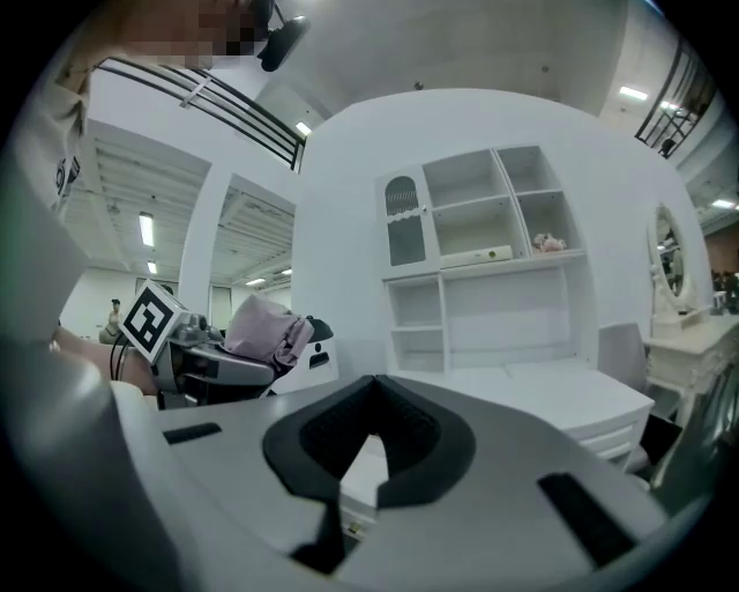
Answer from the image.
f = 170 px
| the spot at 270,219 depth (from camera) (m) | 2.32 |
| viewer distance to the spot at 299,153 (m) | 1.95 |
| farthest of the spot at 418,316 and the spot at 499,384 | spot at 418,316 |
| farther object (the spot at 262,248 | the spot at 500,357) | spot at 262,248 |
